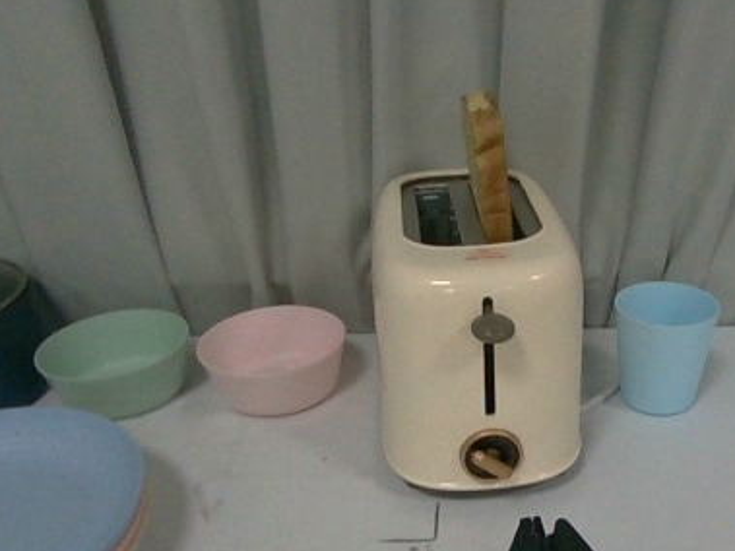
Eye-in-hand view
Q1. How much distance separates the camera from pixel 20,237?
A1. 708mm

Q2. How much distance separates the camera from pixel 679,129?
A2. 584mm

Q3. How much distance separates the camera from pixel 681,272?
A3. 645mm

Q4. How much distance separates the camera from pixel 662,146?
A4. 591mm

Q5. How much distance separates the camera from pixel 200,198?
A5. 678mm

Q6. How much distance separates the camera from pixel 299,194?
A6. 648mm

